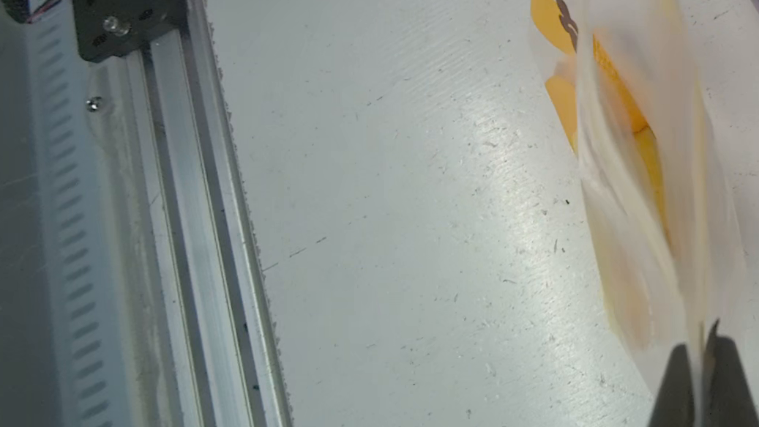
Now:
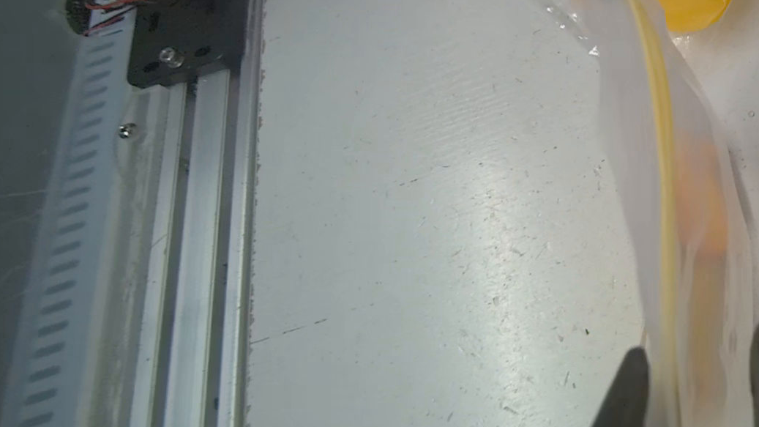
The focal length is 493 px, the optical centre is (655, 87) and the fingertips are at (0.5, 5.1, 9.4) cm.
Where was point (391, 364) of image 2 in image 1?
[394, 263]
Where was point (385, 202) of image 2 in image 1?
[357, 123]
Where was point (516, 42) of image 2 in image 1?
out of view
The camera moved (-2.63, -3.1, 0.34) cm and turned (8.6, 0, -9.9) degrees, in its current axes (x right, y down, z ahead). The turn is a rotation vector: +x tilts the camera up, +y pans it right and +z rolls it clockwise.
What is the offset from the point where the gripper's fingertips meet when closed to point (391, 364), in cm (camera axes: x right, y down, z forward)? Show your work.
Same point in image 1: (394, 263)
Lens distortion: small, but non-square pixels can throw off triangulation
Estimated depth ≈ 26.5 cm
Right of the camera ≈ -14.3 cm
Down from the camera ≈ 13.9 cm
Offset = (right, down, depth) - fingertips = (-14.3, 13.9, 26.5) - (0.5, 5.1, 9.4) = (-14.8, 8.8, 17.1) cm
Is that point where the fingertips would close? no
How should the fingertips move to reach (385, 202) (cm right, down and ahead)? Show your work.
Same point in image 1: (357, 123)
Lens distortion: small, but non-square pixels can throw off triangulation
Estimated depth ≈ 29.8 cm
Right of the camera ≈ -16.5 cm
Down from the camera ≈ 6.5 cm
Offset = (right, down, depth) - fingertips = (-16.5, 6.5, 29.8) - (0.5, 5.1, 9.4) = (-17.0, 1.4, 20.4) cm
Is that point where the fingertips would close? no
